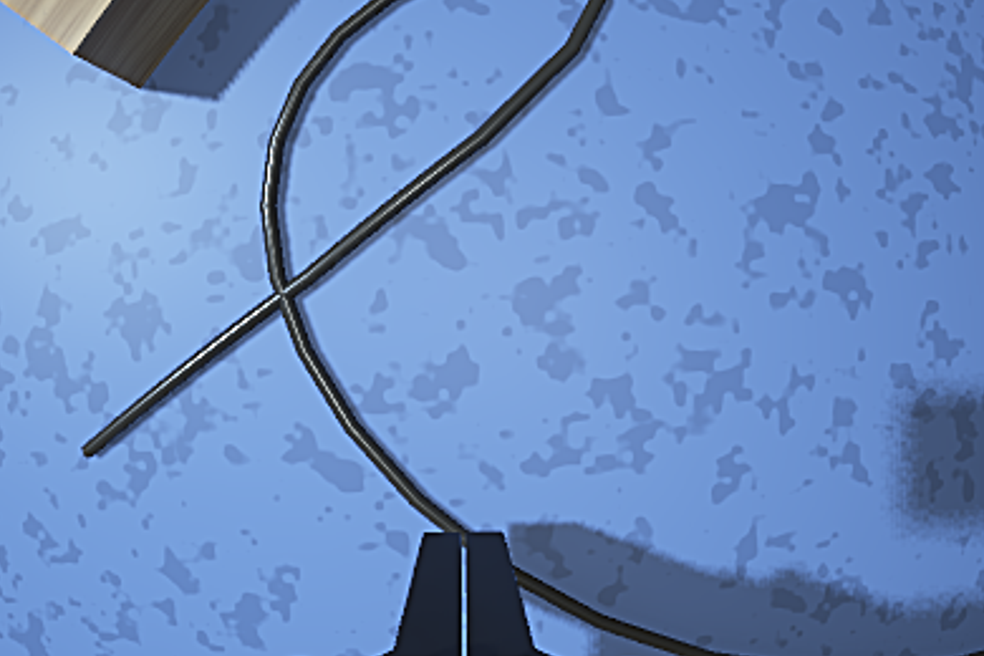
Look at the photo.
For this frame, decide whether the end effector is aligned with the spot at pixel (437, 185) to within 4 cm. Write 1 for yes and 0 for no. Answer: 0
The gripper needs to line up with the spot at pixel (417, 351); what side-to-side move does that take in cm? Answer: left by 1.0 cm
How far back from the lens is the spot at pixel (417, 351) in cm? Answer: 15.2 cm
Let me know the depth of the spot at pixel (437, 185). (Unit: cm) Answer: 14.5 cm
To center the gripper's aim on the spot at pixel (417, 351), which vertical direction in the camera picture? Answer: up
